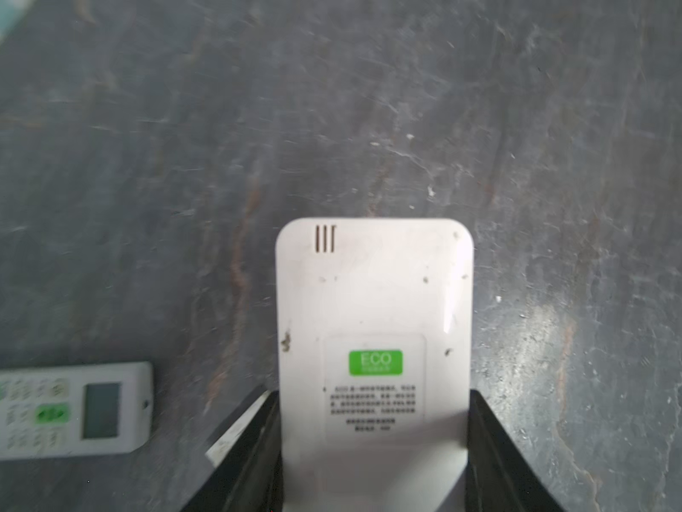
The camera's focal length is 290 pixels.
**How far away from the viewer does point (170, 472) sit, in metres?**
0.235

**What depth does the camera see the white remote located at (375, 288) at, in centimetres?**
7.7

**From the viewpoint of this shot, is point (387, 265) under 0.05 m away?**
no

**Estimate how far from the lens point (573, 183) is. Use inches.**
8.2

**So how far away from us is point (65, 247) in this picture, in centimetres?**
26.4

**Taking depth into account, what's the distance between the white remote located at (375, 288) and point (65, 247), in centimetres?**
29.9

